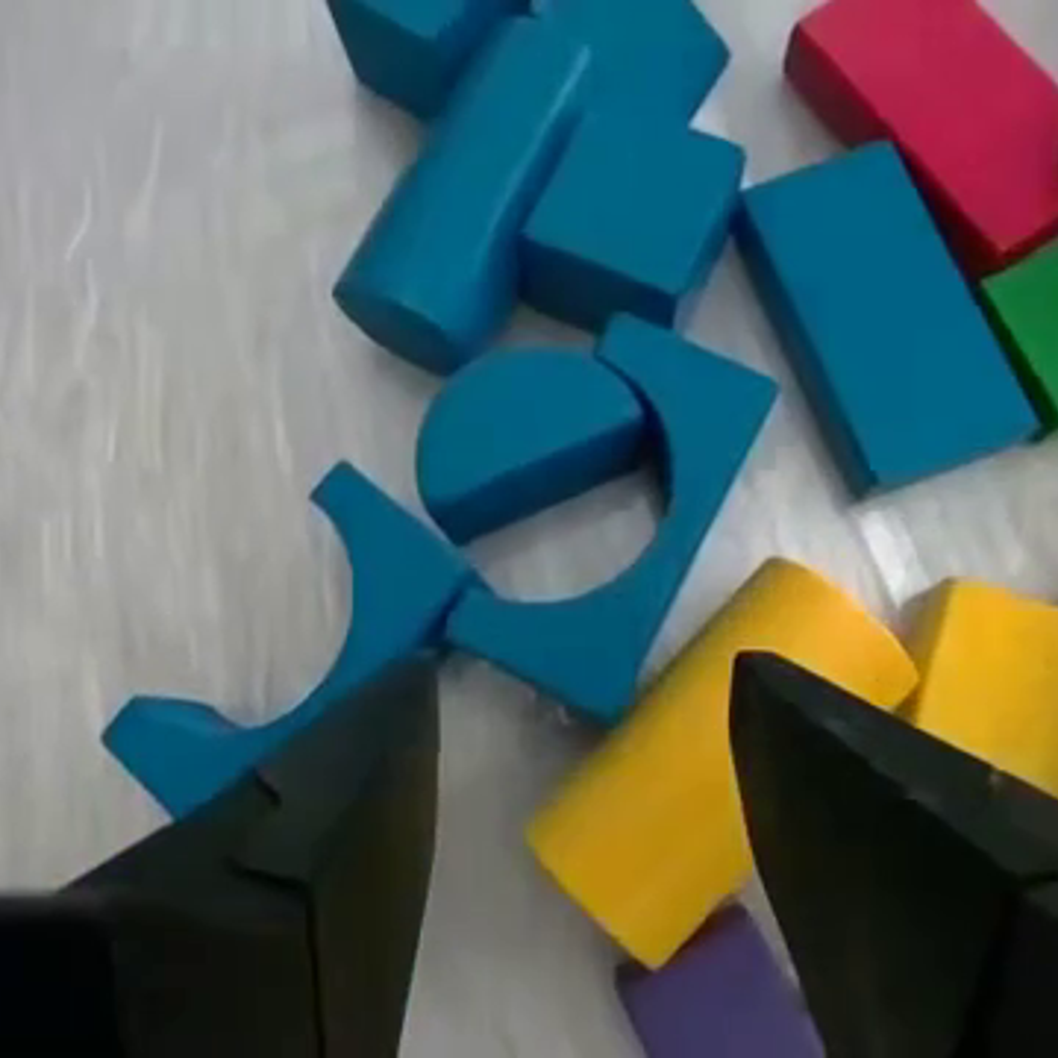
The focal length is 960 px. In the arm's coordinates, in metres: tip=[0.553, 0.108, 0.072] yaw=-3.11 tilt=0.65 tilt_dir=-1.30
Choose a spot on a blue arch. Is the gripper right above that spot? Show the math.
Blue arch: at (386, 606)
Going straight down, the gripper lands at: (604, 713)
Gap right in the picture ≈ -0.034 m
Gap up in the picture ≈ 0.016 m
Picture right, in the arm's axes = (cos(yaw), sin(yaw)) = (cos(-3.11), sin(-3.11)) = (-1.000, -0.032)
Picture up, in the arm's axes = (-sin(yaw), cos(yaw)) = (0.032, -1.000)
Move = gap right × picture right + gap up × picture up = -0.034 × (-1.000, -0.032) + 0.016 × (0.032, -1.000) = (0.035, -0.015) m
Target = tip + move = (0.553, 0.108) + (0.035, -0.015) = (0.588, 0.093) m
Length of the move = √(0.035² + (-0.015)²) = 0.038 m
Lined up (within 0.02 m)? 0.038 ≥ 0.02, so no
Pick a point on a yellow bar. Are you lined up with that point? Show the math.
Yellow bar: at (686, 771)
Going straight down, the gripper lands at: (604, 713)
Gap right in the picture ≈ 0.011 m
Gap up in the picture ≈ -0.008 m
Picture right, in the arm's axes = (cos(yaw), sin(yaw)) = (cos(-3.11), sin(-3.11)) = (-1.000, -0.032)
Picture up, in the arm's axes = (-sin(yaw), cos(yaw)) = (0.032, -1.000)
Move = gap right × picture right + gap up × picture up = 0.011 × (-1.000, -0.032) + (-0.008) × (0.032, -1.000) = (-0.011, 0.008) m
Target = tip + move = (0.553, 0.108) + (-0.011, 0.008) = (0.542, 0.116) m
Length of the move = √((-0.011)² + 0.008²) = 0.014 m
Lined up (within 0.02 m)? 0.014 < 0.02, so yes
